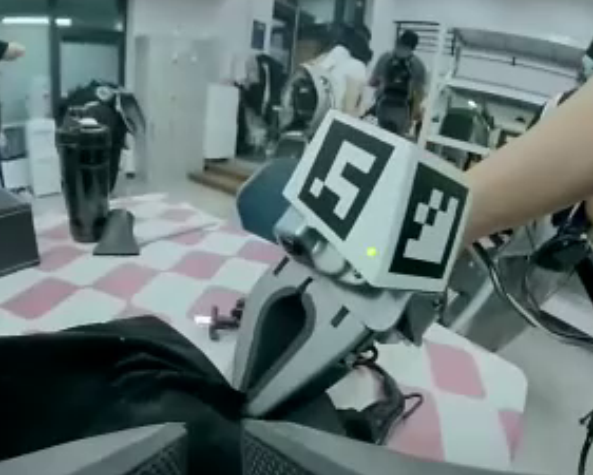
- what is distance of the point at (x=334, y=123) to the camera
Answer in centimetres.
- 18 centimetres.
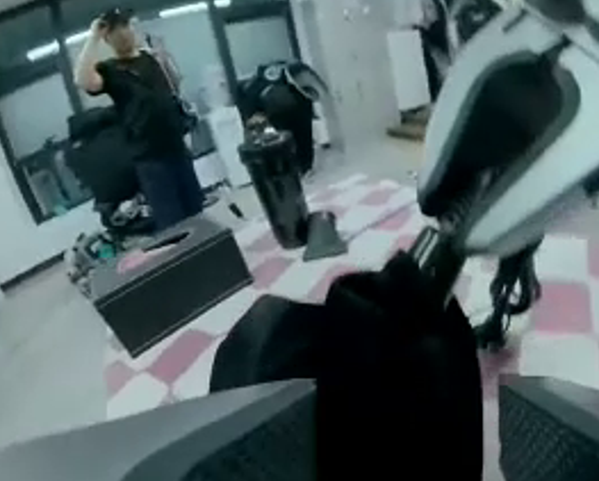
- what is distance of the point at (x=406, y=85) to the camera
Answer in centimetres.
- 376 centimetres.
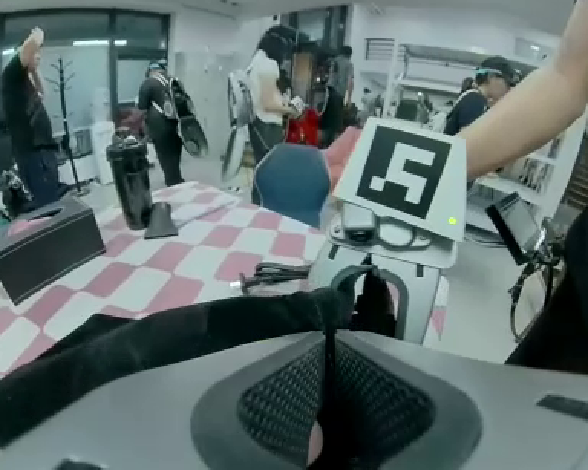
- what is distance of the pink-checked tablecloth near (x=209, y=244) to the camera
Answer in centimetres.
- 46 centimetres.
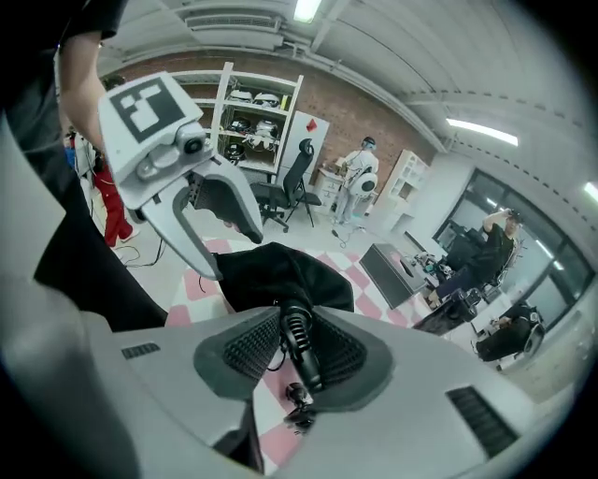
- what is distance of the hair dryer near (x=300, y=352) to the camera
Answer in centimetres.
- 9 centimetres.
